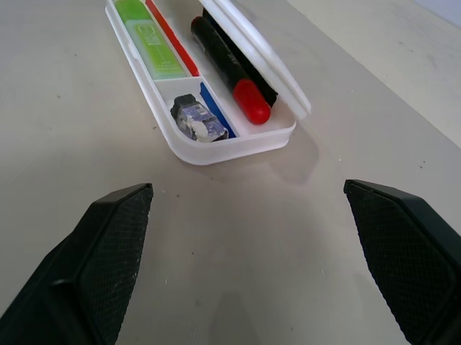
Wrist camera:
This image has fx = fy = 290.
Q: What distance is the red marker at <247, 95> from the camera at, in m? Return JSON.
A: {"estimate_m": 0.200}
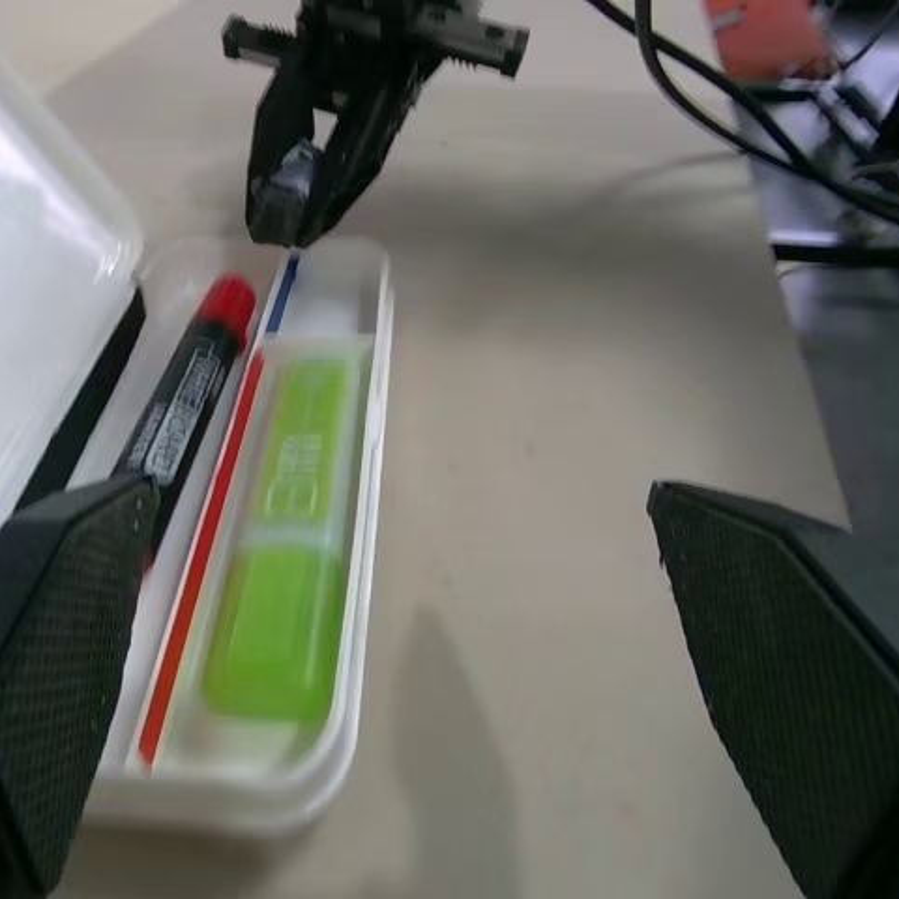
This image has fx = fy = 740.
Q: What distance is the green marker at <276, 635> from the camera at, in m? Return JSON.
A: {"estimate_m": 0.167}
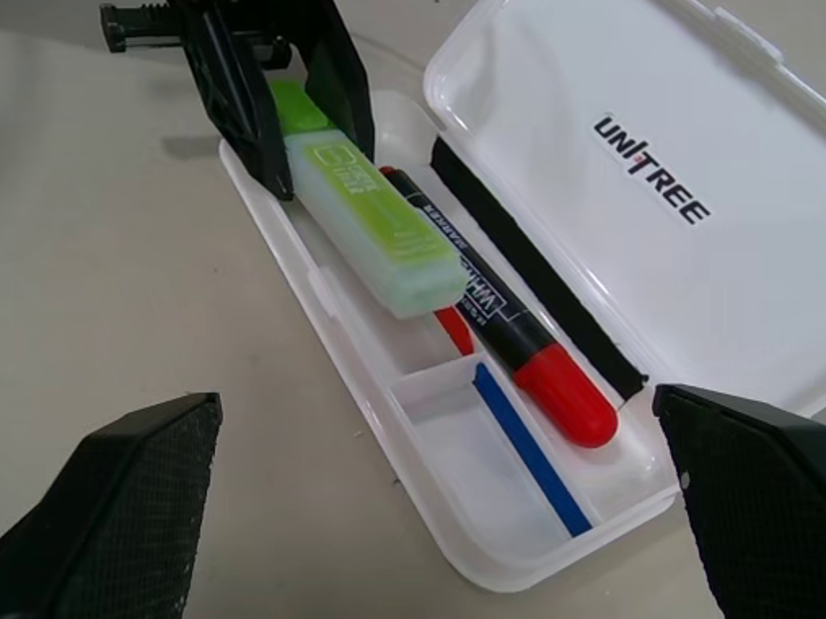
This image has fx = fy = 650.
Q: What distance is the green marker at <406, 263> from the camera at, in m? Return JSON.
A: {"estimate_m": 0.189}
